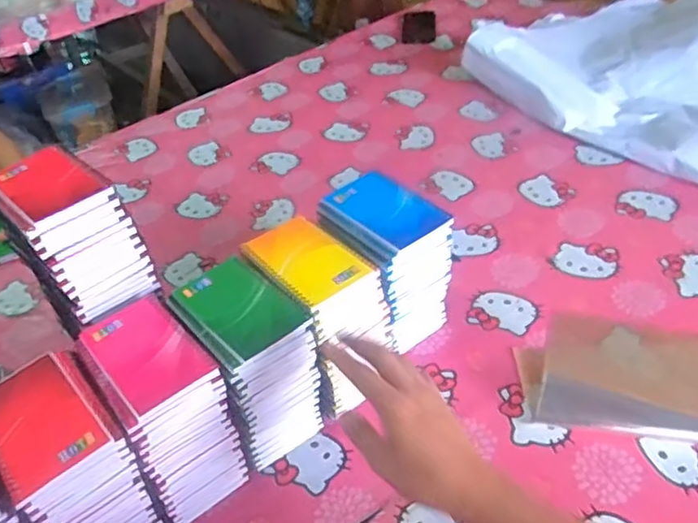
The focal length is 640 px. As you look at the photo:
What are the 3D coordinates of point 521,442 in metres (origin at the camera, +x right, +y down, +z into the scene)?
(0.183, 0.193, 0.693)

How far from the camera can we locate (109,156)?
123.8cm

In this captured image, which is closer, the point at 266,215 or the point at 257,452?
the point at 257,452

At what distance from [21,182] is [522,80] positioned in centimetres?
85.8

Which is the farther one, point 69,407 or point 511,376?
point 511,376

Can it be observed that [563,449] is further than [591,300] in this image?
No

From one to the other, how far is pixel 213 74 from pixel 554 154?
6.172 feet

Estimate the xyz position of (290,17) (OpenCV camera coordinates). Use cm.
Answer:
(-24.6, -102.2, 264.6)

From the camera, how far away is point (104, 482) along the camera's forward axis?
530 mm

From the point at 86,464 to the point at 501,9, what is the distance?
1.52 m

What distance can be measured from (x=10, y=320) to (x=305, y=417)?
508 mm

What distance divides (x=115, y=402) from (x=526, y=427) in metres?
0.43

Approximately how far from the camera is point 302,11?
2.49 meters

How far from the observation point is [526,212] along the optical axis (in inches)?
39.22

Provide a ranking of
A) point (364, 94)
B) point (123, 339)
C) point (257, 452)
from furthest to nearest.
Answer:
point (364, 94), point (257, 452), point (123, 339)

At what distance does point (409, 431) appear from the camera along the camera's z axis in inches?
18.34

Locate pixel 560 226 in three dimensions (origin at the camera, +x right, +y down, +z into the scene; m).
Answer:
(0.311, -0.051, 0.964)

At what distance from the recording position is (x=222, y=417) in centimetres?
59.6

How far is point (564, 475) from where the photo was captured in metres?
0.66

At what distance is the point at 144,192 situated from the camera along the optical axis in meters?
1.13

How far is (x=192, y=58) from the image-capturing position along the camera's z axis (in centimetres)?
258.1

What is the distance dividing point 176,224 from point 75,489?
57.7 cm

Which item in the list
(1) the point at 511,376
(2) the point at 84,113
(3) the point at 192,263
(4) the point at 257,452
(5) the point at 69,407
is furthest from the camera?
(2) the point at 84,113
